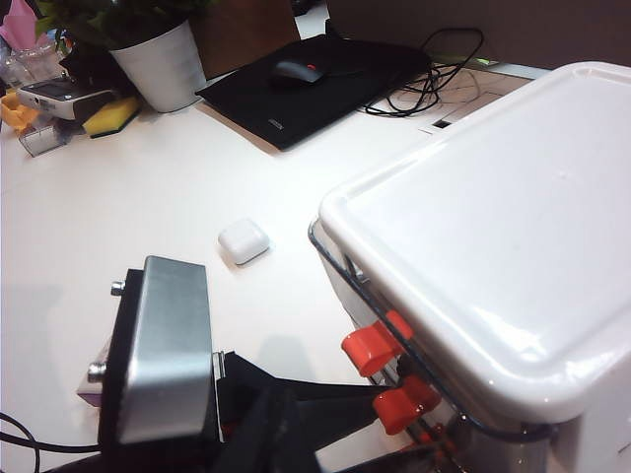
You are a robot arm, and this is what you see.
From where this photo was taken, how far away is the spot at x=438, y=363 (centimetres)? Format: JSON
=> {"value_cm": 14.4}
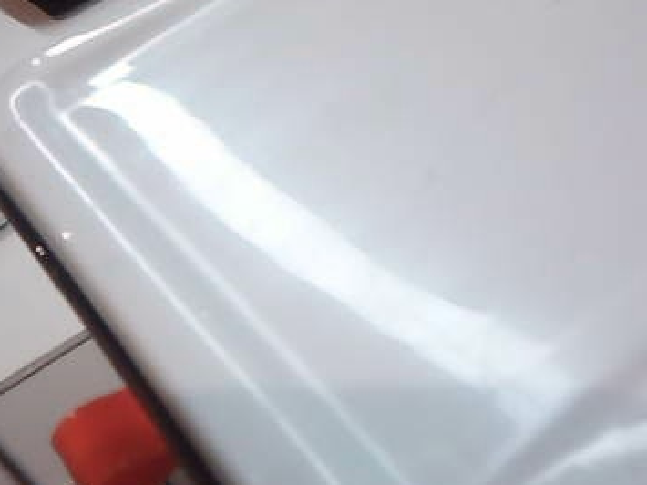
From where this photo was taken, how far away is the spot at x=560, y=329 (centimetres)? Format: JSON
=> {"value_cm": 8.9}
